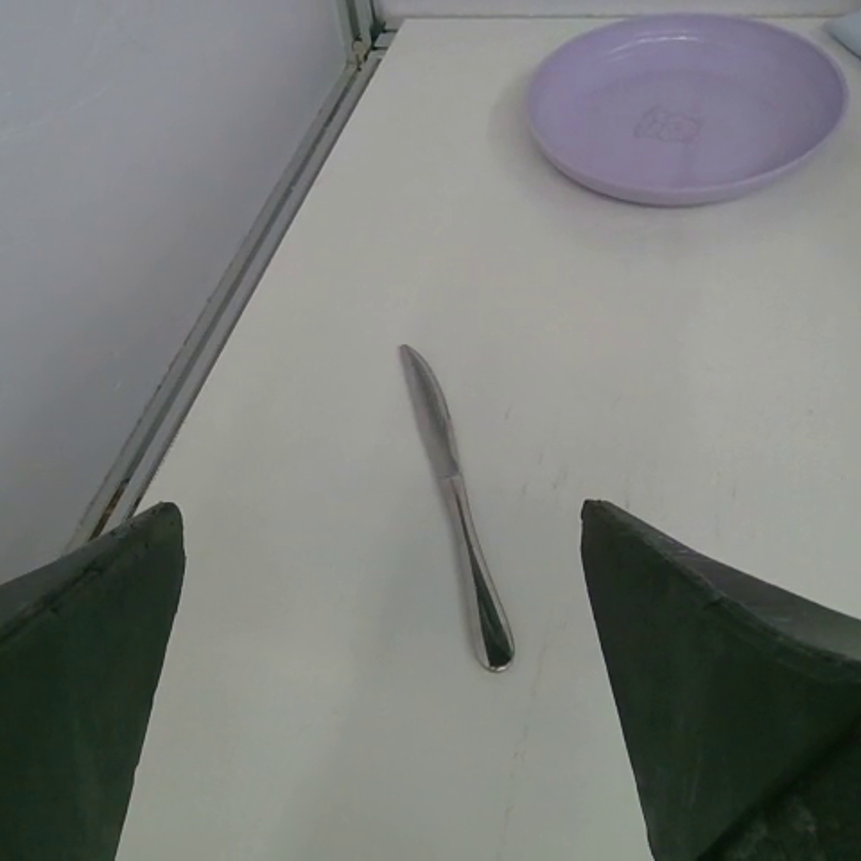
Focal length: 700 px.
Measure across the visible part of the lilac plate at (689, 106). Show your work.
True span ≈ 19.5 cm
Edges: (526, 110), (845, 110)
Span in pixels = 845 − 526 = 319 px
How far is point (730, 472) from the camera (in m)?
0.330
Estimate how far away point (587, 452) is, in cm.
35.0
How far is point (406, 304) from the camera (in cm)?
42.6
